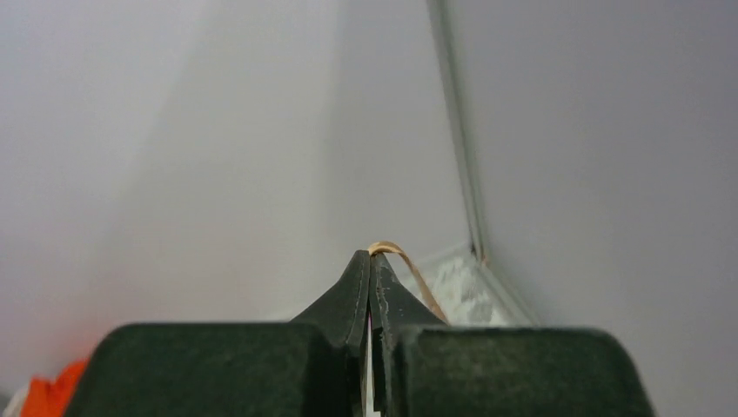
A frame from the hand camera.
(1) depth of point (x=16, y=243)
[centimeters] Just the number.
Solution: 70.0
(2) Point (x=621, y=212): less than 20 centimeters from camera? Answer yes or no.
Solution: No
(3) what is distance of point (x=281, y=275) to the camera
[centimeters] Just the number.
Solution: 87.0
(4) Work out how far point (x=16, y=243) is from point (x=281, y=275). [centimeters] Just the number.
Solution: 49.7
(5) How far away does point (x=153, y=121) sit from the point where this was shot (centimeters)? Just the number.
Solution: 64.8
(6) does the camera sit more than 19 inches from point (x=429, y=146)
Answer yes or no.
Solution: Yes
